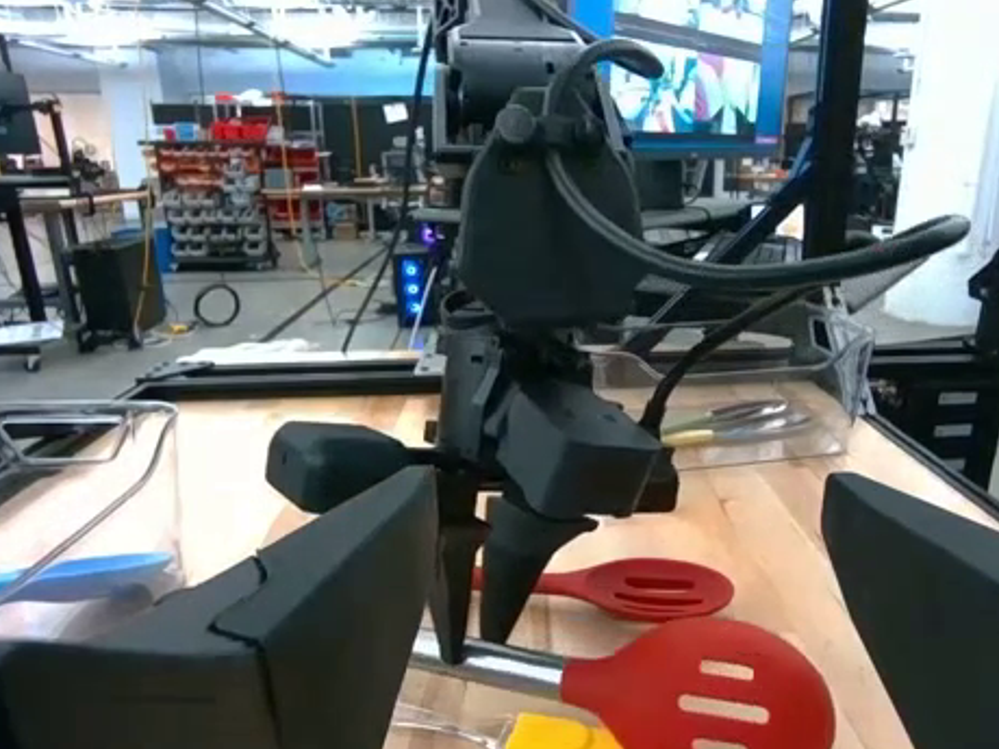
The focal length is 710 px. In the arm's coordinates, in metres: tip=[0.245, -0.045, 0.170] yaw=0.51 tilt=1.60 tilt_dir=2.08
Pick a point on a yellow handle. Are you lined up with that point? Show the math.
Yellow handle: pixel (554, 730)
Going straight down, the gripper lands: below the image
Offset right in the image ≈ -0.018 m
Offset up in the image ≈ 0.143 m
Image right, in the arm's axes = (cos(yaw), sin(yaw)) = (cos(0.51), sin(0.51)) = (0.873, 0.488)
Image up, in the arm's axes = (-sin(yaw), cos(yaw)) = (-0.488, 0.873)
Move = offset right * image right + offset up * image up = -0.018 * (0.873, 0.488) + 0.143 * (-0.488, 0.873) = (-0.085, 0.116) m
Target = tip + move = (0.245, -0.045) + (-0.085, 0.116) = (0.160, 0.071) m
Distance to move = sqrt((-0.085)^2 + 0.116^2) = 0.144 m
Lined up (within 0.02 m)? 0.144 >= 0.02, so no
